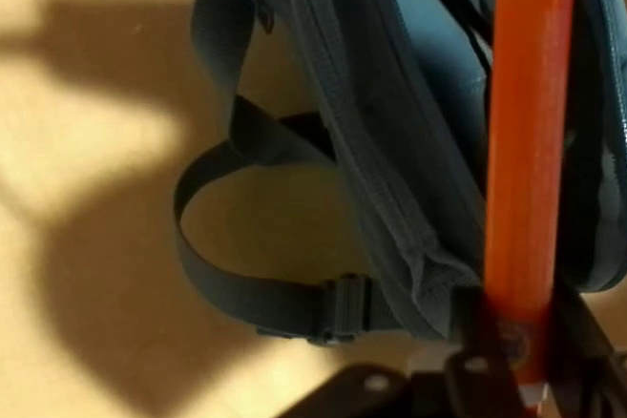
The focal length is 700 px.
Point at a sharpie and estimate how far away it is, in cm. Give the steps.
Location: (529, 104)
Edges: (488, 165), (561, 170)
Apparent span = √((561 - 488)² + (170 - 165)²) = 73 px
Actual span ≈ 1.6 cm
Distance from the camera = focal length × actual span / apparent span = 700 × 1.6 / 73 = 15.3 cm
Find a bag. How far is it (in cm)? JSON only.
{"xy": [382, 132], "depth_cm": 22.4}
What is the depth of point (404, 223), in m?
0.228
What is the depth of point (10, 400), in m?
0.394
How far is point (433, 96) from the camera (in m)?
0.218
